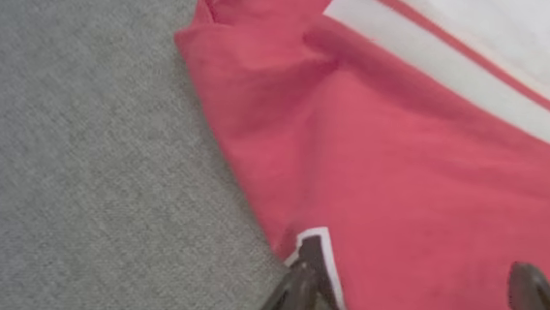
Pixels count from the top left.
Looking at this photo, is the red cloth at (509, 174) or the point at (74, 157) farther from where the picture was taken?
A) the red cloth at (509, 174)
B) the point at (74, 157)
B
Give an estimate of the distance between the red cloth at (509, 174) and the point at (36, 122).
A) 27.5 cm
B) 14.7 cm
C) 7.9 cm
B
For the point at (231, 34) and the point at (279, 253), which is farther from the camera?
A) the point at (231, 34)
B) the point at (279, 253)
A
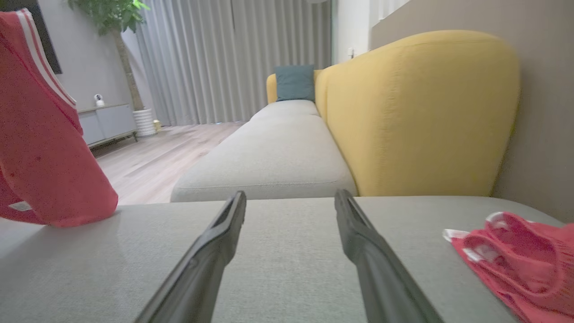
Looking at this photo, is the yellow backrest at (417, 112) or the teal cushion at (295, 83) farther from where the picture was taken?
A) the teal cushion
B) the yellow backrest
A
Give an estimate of the distance between the point at (358, 127) and the low cabinet at (107, 121).
A) 197.9 cm
B) 289.2 cm
B
For the low cabinet at (107, 121) and the point at (489, 63), which is farther from the camera?
A) the point at (489, 63)
B) the low cabinet at (107, 121)
B
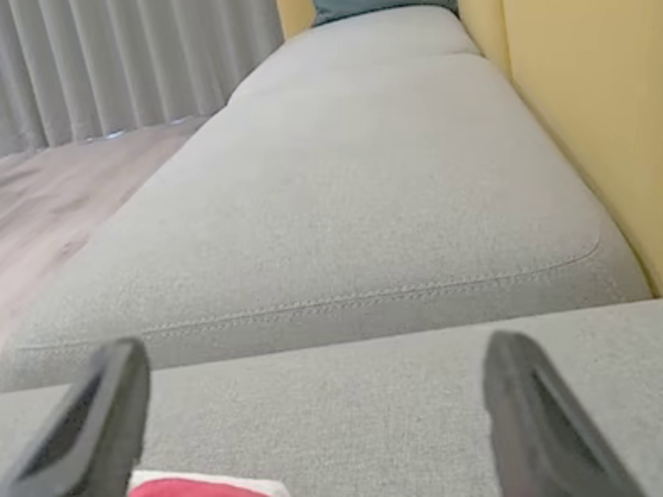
Looking at this photo, is the point at (110, 159) or the point at (569, 78) farther from where the picture was taken?
A) the point at (569, 78)
B) the point at (110, 159)
B
Give an estimate of the distance between the point at (190, 423) and the point at (569, 78).
A) 97.8 cm
B) 68.4 cm
B
For the point at (562, 325) and the point at (352, 442), which is farther from the camera?
A) the point at (562, 325)
B) the point at (352, 442)
A
